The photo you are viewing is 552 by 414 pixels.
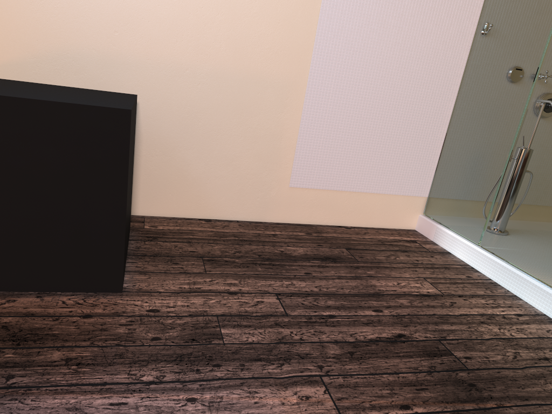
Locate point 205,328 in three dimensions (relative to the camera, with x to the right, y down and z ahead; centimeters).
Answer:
(-27, 40, 186)

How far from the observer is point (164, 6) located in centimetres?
268

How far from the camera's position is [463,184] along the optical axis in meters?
3.13

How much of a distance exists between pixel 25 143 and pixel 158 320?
2.66 ft

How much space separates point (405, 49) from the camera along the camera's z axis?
3.08 m

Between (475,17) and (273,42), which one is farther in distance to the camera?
(475,17)

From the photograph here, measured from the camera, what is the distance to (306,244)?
9.67ft

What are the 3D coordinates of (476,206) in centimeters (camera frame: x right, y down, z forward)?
(125, -12, 299)

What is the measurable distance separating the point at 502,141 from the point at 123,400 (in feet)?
8.14

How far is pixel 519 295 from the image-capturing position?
2582 mm

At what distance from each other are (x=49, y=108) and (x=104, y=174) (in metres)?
0.30

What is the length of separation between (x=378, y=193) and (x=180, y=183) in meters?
1.39

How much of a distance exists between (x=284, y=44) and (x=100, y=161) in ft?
5.13

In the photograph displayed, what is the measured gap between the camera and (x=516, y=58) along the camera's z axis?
109 inches

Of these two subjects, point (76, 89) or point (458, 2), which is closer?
point (76, 89)

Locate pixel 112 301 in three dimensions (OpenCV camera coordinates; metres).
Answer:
(-0.67, 0.31, 1.96)

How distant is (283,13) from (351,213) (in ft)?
4.57

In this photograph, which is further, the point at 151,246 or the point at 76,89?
the point at 151,246

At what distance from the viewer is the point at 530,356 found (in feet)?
6.53

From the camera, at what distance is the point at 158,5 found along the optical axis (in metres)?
2.67

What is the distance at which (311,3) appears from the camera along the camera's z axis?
2.86 meters

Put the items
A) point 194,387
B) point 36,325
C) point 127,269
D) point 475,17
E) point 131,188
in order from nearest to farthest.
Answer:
1. point 194,387
2. point 36,325
3. point 127,269
4. point 131,188
5. point 475,17

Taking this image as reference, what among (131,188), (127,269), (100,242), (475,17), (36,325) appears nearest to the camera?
(36,325)
